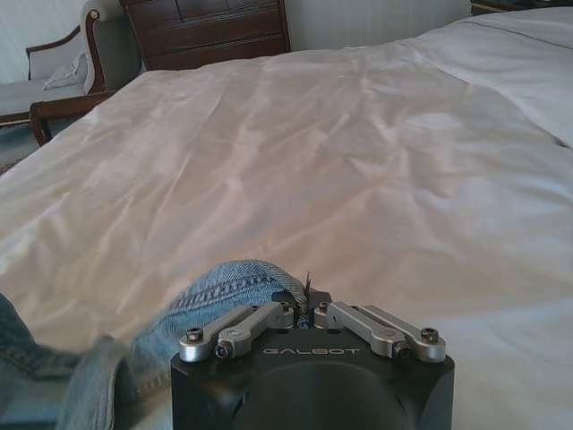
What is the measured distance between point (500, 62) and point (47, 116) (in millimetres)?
1609

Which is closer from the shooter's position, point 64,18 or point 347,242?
point 347,242

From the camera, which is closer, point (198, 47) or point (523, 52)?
point (523, 52)

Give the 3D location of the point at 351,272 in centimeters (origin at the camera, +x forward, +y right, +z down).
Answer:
(38.5, 7.6, 6.1)

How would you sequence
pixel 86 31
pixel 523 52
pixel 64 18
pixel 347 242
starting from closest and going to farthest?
1. pixel 347 242
2. pixel 523 52
3. pixel 86 31
4. pixel 64 18

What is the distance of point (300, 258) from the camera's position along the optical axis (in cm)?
41.2

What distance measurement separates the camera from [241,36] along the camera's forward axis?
258.2 centimetres

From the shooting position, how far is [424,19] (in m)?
2.894

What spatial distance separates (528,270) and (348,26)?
3.110m

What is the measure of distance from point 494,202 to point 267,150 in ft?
1.182

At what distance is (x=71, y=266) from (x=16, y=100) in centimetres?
298.2

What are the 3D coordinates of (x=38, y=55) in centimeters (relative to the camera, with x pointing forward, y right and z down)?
(304.3, -214.5, -141.5)

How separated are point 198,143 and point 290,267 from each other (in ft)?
1.323

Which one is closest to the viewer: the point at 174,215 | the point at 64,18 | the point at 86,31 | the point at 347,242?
the point at 347,242

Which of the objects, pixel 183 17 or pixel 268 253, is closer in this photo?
pixel 268 253

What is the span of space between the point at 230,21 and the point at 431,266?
266.3 centimetres

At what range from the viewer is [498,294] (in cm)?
32.8

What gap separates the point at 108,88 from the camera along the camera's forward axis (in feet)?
8.580

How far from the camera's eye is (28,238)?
19.97 inches

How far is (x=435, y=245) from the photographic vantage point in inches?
15.77

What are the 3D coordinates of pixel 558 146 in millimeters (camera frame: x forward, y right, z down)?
(487, 387, -99)

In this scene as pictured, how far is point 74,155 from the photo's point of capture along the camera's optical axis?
2.549ft

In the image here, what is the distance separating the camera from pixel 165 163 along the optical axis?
2.137 ft
